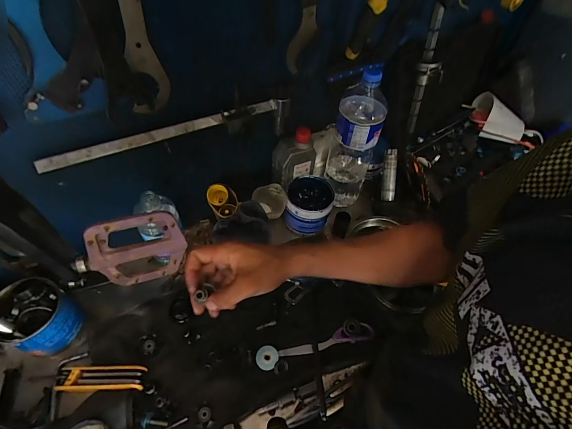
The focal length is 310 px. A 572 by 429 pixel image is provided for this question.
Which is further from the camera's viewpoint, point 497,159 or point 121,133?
point 497,159

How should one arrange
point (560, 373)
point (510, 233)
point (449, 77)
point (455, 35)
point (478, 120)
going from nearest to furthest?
point (560, 373), point (510, 233), point (455, 35), point (449, 77), point (478, 120)

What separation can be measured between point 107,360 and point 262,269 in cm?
34.1

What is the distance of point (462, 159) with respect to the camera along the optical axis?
2.601 feet

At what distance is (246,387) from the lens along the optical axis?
49.5 centimetres

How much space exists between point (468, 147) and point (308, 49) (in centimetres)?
52.1

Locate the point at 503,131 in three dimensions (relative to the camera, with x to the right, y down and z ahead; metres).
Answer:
(0.541, -0.206, 0.781)

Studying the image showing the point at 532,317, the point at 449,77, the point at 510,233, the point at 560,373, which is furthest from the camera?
the point at 449,77

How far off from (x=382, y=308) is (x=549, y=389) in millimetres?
404

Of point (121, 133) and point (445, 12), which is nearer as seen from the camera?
point (121, 133)

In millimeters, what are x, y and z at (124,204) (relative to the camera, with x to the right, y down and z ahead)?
(-284, -18, 553)

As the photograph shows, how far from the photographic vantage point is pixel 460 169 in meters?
0.776

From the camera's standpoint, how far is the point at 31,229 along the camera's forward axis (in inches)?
10.10

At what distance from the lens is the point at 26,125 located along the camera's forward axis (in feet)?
1.294

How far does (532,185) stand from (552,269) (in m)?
0.080

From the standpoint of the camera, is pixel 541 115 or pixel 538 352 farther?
pixel 541 115

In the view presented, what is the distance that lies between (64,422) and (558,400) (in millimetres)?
571

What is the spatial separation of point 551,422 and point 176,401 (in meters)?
0.473

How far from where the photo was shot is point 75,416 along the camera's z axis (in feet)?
1.484

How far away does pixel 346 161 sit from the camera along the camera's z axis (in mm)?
751

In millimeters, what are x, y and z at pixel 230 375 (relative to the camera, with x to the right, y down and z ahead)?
(-89, 258, 505)

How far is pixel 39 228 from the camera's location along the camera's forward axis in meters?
0.269

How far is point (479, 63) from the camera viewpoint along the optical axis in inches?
30.02
